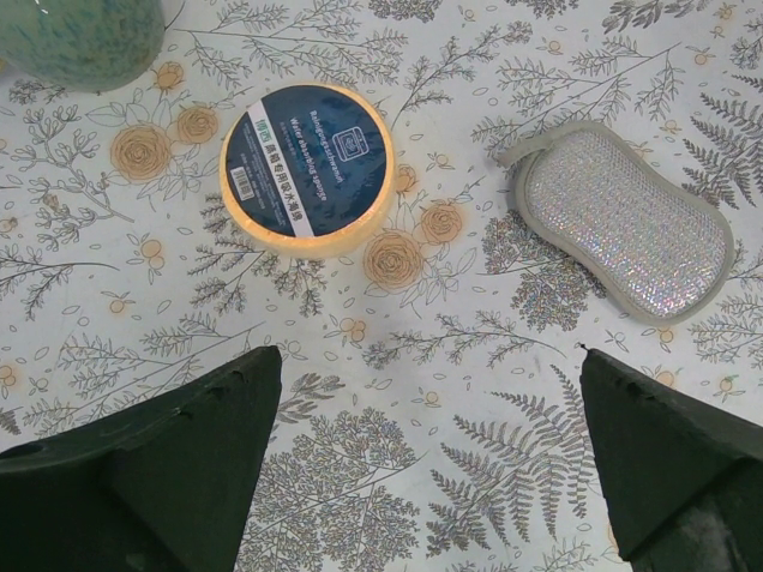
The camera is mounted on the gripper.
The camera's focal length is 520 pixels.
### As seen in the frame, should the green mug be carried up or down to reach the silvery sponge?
down

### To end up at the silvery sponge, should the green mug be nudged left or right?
right

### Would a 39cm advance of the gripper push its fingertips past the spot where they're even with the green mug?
yes

